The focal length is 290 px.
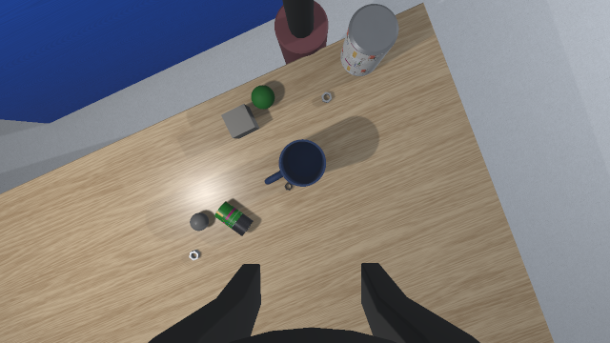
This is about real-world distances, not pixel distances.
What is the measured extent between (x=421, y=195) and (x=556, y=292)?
1.075 meters

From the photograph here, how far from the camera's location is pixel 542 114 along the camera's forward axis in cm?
107.6

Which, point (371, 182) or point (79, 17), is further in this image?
point (79, 17)

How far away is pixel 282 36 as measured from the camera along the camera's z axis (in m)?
0.482

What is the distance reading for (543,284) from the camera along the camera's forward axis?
3.711 ft

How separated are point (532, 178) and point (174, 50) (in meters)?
1.384

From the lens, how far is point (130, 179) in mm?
532

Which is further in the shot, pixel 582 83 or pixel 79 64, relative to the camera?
pixel 582 83

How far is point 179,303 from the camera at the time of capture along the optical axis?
21.64 inches

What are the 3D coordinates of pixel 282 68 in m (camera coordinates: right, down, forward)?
(-0.039, -0.180, 0.506)

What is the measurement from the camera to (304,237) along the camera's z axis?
53.0 cm

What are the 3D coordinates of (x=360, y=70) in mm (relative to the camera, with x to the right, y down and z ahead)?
(88, -160, 459)

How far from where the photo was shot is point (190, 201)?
1.745ft

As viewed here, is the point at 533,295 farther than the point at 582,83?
No

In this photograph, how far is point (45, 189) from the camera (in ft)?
1.768

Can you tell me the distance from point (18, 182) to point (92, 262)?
98.0cm

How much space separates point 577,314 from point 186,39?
1.778 metres
